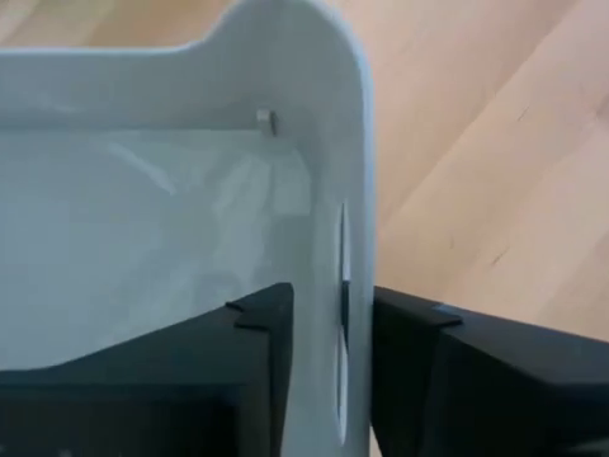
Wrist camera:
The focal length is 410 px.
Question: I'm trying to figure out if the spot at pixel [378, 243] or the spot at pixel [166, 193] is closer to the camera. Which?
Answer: The spot at pixel [166, 193]

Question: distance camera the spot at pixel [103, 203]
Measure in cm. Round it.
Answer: 20 cm

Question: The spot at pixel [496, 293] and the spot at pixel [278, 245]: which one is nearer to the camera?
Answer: The spot at pixel [278, 245]

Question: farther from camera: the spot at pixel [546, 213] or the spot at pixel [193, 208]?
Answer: The spot at pixel [546, 213]

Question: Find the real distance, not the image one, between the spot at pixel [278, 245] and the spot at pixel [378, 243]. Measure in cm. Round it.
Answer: 7 cm

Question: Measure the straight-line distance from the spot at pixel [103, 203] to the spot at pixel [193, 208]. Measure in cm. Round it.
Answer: 5 cm

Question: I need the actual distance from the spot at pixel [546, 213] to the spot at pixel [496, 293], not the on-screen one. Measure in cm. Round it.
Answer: 6 cm

